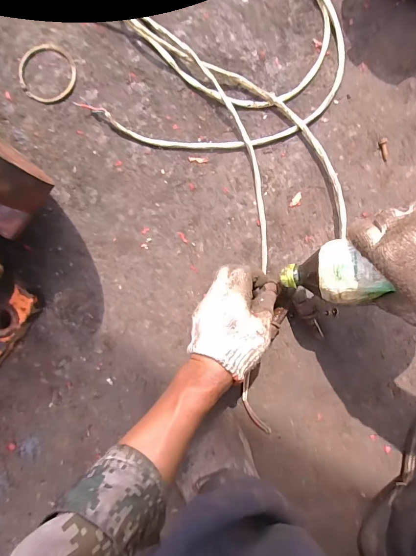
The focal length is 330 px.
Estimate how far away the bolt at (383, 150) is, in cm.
47.4
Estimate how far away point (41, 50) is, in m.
0.47
